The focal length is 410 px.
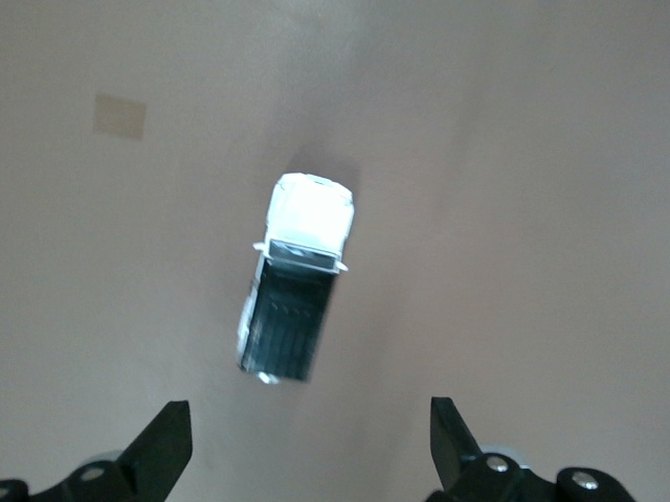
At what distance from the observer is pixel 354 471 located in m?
0.32

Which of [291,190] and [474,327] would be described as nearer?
[291,190]

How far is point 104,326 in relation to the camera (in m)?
0.27

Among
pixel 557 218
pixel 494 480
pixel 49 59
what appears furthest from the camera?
pixel 557 218

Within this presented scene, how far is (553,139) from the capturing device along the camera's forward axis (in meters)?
0.28

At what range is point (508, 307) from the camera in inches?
12.00

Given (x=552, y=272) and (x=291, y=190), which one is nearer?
(x=291, y=190)

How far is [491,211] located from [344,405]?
179 mm

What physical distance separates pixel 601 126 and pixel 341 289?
218mm

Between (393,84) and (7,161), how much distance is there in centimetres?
24.6

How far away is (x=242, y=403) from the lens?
0.29 metres

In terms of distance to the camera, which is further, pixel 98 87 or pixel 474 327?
pixel 474 327

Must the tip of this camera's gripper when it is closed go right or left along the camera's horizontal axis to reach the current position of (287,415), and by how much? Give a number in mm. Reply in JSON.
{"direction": "left", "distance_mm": 28}

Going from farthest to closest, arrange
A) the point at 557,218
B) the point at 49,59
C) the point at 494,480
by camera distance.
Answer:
the point at 557,218, the point at 49,59, the point at 494,480

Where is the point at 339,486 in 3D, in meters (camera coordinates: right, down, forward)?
(0.001, 0.183, 0.318)

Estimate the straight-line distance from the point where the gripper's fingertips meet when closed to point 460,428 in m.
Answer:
0.06

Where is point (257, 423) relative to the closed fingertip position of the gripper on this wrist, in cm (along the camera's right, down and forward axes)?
(-5.0, 6.2, 13.6)

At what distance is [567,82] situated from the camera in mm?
277

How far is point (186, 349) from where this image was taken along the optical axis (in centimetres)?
28.3

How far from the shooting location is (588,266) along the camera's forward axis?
30.5 cm

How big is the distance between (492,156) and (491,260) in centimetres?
7.5

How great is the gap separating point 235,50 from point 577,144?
0.793ft

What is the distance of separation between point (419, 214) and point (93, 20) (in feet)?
0.77

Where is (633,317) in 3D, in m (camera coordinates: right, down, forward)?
(0.234, 0.049, 0.319)

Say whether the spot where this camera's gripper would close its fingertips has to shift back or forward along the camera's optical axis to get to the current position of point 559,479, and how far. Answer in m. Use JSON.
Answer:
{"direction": "back", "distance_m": 0.066}

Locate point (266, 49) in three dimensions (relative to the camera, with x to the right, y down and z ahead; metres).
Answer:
(-0.045, -0.128, 0.251)

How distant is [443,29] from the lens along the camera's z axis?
0.26 metres
